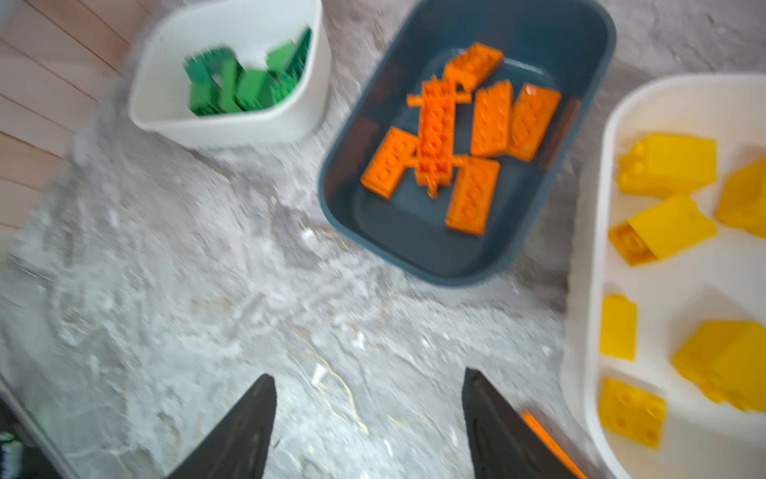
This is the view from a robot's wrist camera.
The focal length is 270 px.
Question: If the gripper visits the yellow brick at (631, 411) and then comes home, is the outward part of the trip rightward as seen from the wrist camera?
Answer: yes

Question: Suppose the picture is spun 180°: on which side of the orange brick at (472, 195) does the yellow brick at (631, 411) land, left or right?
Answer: left

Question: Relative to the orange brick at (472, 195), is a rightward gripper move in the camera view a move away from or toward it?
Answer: toward

